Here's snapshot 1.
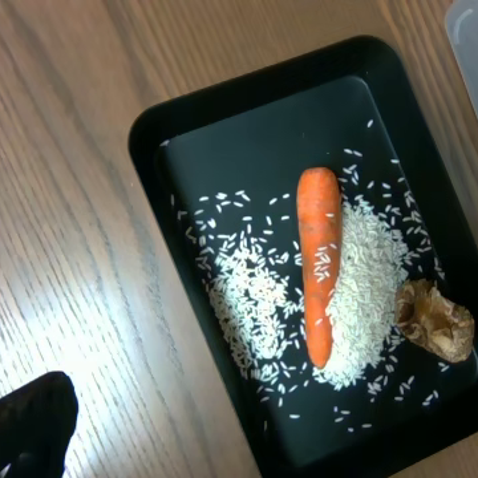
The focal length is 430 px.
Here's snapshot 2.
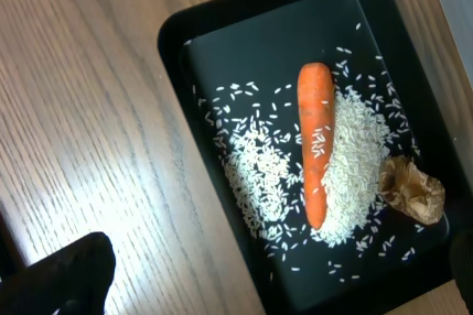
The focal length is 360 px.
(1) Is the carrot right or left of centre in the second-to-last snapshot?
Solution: Right
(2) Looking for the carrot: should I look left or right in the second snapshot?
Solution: Right
